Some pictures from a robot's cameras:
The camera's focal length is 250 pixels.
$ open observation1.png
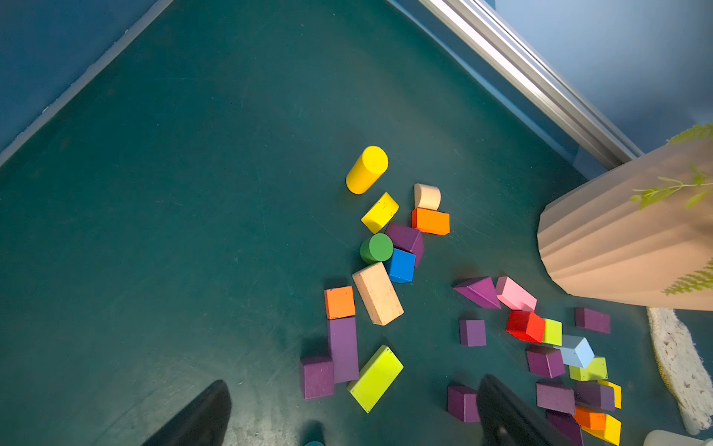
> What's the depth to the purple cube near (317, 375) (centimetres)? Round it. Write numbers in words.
Twenty-four centimetres
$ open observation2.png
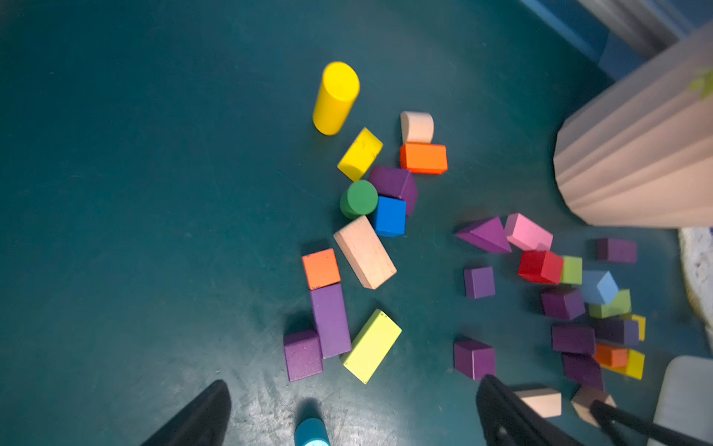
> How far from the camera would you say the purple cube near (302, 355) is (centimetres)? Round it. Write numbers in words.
Twenty-one centimetres
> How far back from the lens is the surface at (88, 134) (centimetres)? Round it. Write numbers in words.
Twenty centimetres
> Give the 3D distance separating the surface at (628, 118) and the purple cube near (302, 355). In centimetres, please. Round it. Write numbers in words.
Thirty-eight centimetres
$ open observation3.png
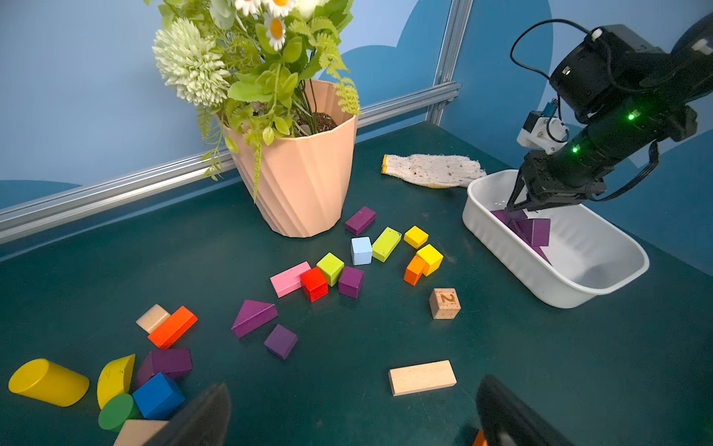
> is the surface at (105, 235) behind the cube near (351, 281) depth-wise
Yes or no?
Yes
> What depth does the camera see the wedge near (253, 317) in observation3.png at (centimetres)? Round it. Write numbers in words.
Thirty-one centimetres
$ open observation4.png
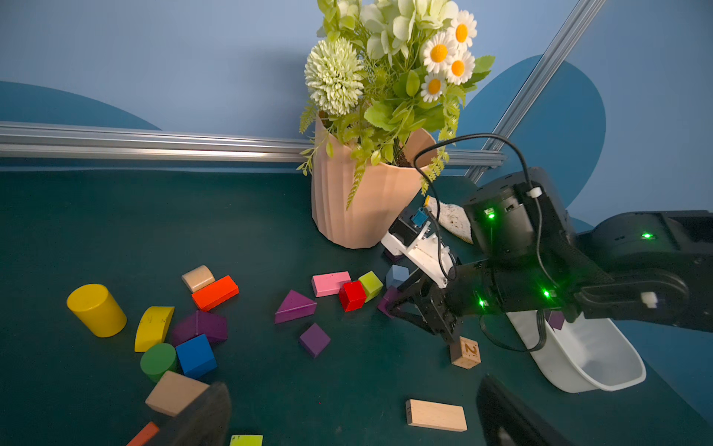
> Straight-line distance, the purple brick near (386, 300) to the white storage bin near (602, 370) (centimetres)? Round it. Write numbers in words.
Forty centimetres
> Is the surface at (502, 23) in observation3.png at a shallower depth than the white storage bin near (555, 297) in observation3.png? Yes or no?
No
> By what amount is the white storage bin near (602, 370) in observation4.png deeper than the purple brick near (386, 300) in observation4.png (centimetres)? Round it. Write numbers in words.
Six centimetres
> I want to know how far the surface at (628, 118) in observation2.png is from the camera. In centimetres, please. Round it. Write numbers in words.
Twenty-five centimetres
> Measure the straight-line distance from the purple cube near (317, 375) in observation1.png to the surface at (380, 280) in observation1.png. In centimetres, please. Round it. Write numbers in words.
Eleven centimetres
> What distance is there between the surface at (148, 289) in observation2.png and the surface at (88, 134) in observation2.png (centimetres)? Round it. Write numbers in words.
Twelve centimetres
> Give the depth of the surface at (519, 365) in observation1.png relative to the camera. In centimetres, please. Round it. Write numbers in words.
Thirty-five centimetres
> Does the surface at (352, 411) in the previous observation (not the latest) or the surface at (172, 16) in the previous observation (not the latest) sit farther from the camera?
The surface at (352, 411) in the previous observation (not the latest)
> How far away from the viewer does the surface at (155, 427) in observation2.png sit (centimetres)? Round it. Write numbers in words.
Twenty centimetres
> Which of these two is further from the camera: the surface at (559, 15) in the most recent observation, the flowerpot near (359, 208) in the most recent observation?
The surface at (559, 15) in the most recent observation
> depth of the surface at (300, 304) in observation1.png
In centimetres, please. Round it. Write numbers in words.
Twenty-seven centimetres
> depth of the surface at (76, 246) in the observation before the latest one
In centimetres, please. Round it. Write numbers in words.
Forty centimetres
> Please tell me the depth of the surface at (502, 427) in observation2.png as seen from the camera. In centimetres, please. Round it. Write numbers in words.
Seven centimetres
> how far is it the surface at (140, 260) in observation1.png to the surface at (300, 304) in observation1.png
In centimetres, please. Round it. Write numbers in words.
Fifteen centimetres
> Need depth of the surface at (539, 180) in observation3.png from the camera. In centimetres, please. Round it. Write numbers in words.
Thirty-five centimetres
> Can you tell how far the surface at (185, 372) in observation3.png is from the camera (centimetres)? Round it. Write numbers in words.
Twenty-nine centimetres
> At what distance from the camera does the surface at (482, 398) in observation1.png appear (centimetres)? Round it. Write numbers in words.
Nine centimetres
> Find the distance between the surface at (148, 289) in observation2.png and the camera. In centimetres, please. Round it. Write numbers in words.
Twenty-one centimetres
